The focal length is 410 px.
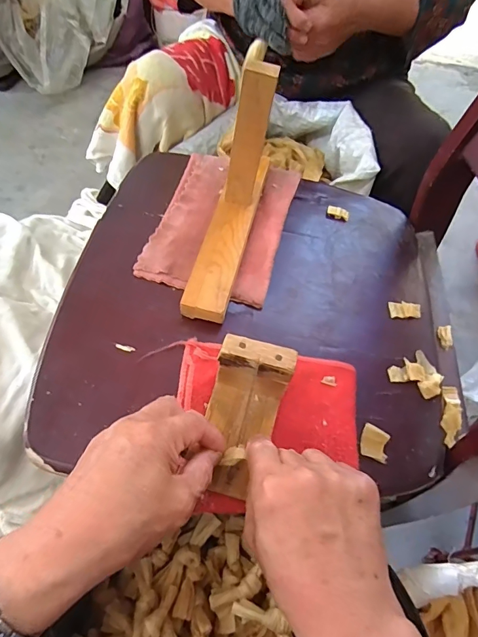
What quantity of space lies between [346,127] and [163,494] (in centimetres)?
64.0

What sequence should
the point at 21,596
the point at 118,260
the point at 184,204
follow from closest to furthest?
1. the point at 21,596
2. the point at 118,260
3. the point at 184,204

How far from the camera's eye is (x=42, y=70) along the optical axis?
4.444 ft

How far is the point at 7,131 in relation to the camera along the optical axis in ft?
4.28

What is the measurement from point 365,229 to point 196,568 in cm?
42.9

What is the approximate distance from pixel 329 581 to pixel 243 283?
0.986ft

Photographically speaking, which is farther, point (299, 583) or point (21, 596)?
point (299, 583)

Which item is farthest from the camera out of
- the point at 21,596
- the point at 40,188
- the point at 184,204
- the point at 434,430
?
the point at 40,188

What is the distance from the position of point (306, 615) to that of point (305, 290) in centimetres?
31.5

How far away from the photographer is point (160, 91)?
2.085 ft

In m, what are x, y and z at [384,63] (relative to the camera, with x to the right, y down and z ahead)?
(0.244, -0.428, 0.686)

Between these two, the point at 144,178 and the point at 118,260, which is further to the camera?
the point at 144,178

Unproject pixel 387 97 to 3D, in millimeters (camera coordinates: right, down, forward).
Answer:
(237, -354, 653)

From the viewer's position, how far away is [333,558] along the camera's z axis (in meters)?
0.23

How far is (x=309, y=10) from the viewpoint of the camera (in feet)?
1.75

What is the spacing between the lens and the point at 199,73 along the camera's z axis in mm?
670

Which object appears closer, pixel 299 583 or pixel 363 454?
pixel 299 583

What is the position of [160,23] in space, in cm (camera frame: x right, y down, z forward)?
(-31.4, -118.5, 164.2)

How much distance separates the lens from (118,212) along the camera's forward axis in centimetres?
50.4

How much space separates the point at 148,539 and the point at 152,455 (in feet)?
0.15

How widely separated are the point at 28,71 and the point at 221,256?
1367 mm

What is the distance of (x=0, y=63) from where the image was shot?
140.6 centimetres

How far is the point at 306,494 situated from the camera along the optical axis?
0.25 m
